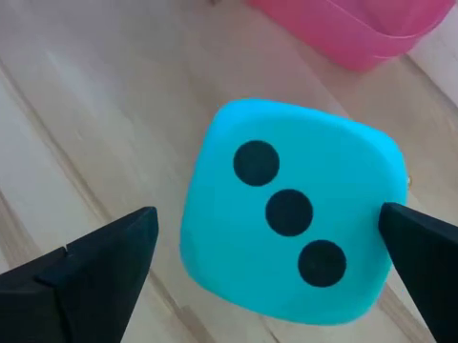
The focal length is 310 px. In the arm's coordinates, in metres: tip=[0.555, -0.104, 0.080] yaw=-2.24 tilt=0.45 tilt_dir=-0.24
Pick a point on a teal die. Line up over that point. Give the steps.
Teal die: pixel (301, 171)
Where the gripper would land: (278, 219)
Gap right in the picture ≈ 0.009 m
Gap up in the picture ≈ 0.018 m
Picture right, in the arm's axes = (cos(yaw), sin(yaw)) = (cos(-2.24), sin(-2.24)) = (-0.620, -0.784)
Picture up, in the arm's axes = (-sin(yaw), cos(yaw)) = (0.784, -0.620)
Move = gap right × picture right + gap up × picture up = 0.009 × (-0.620, -0.784) + 0.018 × (0.784, -0.620) = (0.009, -0.018) m
Target = tip + move = (0.555, -0.104) + (0.009, -0.018) = (0.564, -0.122) m
Distance to move = √(0.009² + (-0.018)²) = 0.02012 m
Lined up before the move (within 0.02 m)? 0.02012 ≥ 0.02, so no
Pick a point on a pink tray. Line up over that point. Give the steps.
Pink tray: pixel (362, 31)
Where the gripper would land: (278, 219)
Gap right in the picture ≈ 0.033 m
Gap up in the picture ≈ 0.076 m
Picture right, in the arm's axes = (cos(yaw), sin(yaw)) = (cos(-2.24), sin(-2.24)) = (-0.620, -0.784)
Picture up, in the arm's axes = (-sin(yaw), cos(yaw)) = (0.784, -0.620)
Move = gap right × picture right + gap up × picture up = 0.033 × (-0.620, -0.784) + 0.076 × (0.784, -0.620) = (0.039, -0.073) m
Target = tip + move = (0.555, -0.104) + (0.039, -0.073) = (0.594, -0.177) m
Distance to move = √(0.039² + (-0.073)²) = 0.083 m
Lined up before the move (within 0.02 m)? 0.083 ≥ 0.02, so no
